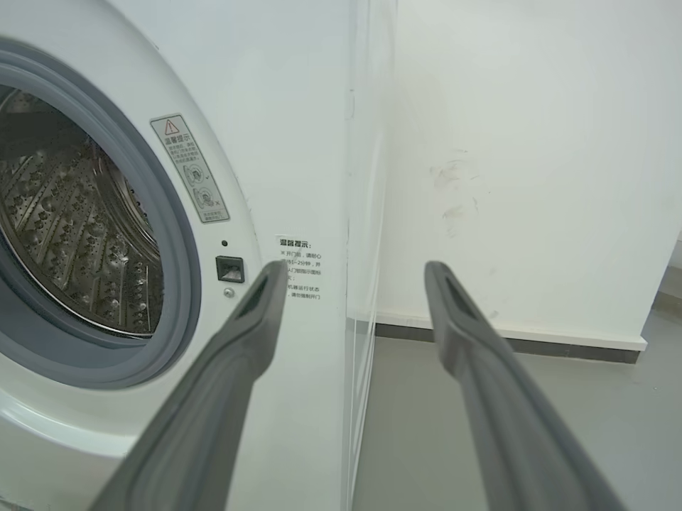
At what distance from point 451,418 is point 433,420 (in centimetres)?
3.9

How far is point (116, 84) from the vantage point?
0.247 metres

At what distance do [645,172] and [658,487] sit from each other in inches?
24.39

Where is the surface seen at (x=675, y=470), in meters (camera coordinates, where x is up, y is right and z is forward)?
(-0.407, 0.629, 0.609)

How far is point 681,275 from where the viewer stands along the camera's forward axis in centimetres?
124.5

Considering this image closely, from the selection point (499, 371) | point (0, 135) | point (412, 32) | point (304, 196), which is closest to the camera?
point (499, 371)

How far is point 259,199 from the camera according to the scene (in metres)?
0.240

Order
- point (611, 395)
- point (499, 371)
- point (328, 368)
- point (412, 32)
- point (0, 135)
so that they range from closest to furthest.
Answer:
point (499, 371)
point (328, 368)
point (0, 135)
point (412, 32)
point (611, 395)

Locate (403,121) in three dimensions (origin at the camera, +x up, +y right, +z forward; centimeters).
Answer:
(30.2, 14.1, 77.4)

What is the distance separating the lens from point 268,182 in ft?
0.768

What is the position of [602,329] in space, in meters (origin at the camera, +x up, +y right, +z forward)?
(-0.189, 0.668, 0.862)

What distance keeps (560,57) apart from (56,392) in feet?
3.242

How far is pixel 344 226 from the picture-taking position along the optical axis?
239 millimetres

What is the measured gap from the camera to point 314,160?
22.3 cm

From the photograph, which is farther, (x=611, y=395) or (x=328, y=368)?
(x=611, y=395)

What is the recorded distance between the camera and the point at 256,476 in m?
0.368

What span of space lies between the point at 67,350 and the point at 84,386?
2.13 inches

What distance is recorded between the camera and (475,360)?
0.253ft

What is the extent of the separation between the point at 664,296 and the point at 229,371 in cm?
155.2

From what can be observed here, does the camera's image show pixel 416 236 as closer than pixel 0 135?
No

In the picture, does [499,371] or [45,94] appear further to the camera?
[45,94]

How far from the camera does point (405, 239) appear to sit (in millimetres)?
879

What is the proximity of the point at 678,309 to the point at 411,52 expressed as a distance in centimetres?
122.1
